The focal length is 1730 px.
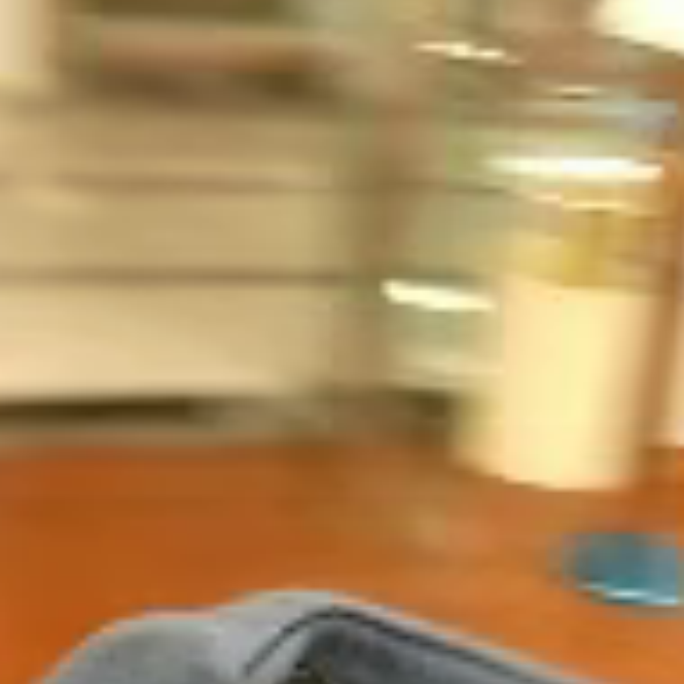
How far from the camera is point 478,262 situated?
61.89 inches

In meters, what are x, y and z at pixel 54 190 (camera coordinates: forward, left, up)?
(1.480, 0.246, 0.129)

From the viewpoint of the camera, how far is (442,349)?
1.604 meters

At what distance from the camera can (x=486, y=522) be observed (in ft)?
4.881

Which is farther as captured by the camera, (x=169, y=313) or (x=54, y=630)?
(x=169, y=313)

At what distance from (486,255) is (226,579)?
15.89 inches

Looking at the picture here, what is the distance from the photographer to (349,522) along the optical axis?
1464mm

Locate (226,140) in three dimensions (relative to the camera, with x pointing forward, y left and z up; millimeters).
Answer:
(1496, 99, 173)

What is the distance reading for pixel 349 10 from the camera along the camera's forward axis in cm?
146.5

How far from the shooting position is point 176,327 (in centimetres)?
155.6

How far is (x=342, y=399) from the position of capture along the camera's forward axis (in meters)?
1.611

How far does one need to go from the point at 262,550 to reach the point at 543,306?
0.356m

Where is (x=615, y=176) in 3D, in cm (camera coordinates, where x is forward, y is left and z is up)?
(153.7, -23.9, 14.4)

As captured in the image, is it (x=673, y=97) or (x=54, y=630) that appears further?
(x=673, y=97)

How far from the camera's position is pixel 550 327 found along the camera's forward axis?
5.156 ft

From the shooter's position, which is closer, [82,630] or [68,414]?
[82,630]

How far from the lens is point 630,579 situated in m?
1.419

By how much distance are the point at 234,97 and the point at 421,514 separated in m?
0.391

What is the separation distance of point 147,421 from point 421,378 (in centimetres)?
25.6

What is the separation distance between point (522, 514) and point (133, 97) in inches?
19.22

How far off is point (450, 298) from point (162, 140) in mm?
301
